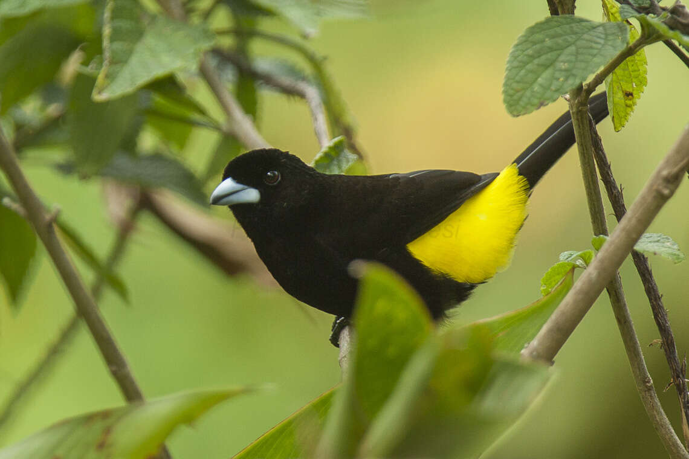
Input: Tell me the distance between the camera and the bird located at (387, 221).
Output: 43.0 centimeters
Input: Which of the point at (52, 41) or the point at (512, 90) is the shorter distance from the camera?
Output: the point at (512, 90)
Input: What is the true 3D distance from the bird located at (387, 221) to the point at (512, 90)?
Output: 15.7 centimeters
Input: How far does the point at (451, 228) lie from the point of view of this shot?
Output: 43.4 centimeters
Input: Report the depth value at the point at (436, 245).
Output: 43.0 centimeters
